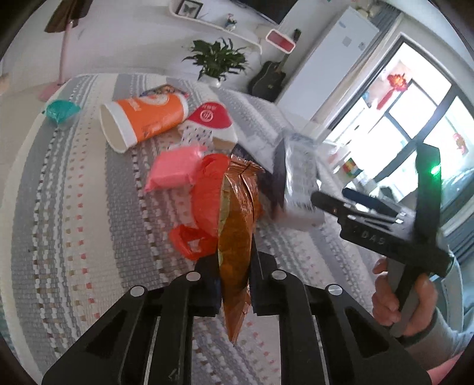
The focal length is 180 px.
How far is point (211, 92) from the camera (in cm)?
39.6
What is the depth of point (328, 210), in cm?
17.2
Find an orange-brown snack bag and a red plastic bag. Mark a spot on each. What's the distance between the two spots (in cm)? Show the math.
Orange-brown snack bag: at (234, 284), depth ≈ 8.4 cm
Red plastic bag: at (214, 165), depth ≈ 15.3 cm
Gap across the image ≈ 7.2 cm
Depth gap = 15.3 - 8.4 = 6.9 cm
Total distance = sqrt(gap across the image^2 + depth gap^2) = sqrt(7.2^2 + 6.9^2) = 10.0 cm
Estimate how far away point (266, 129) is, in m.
0.395
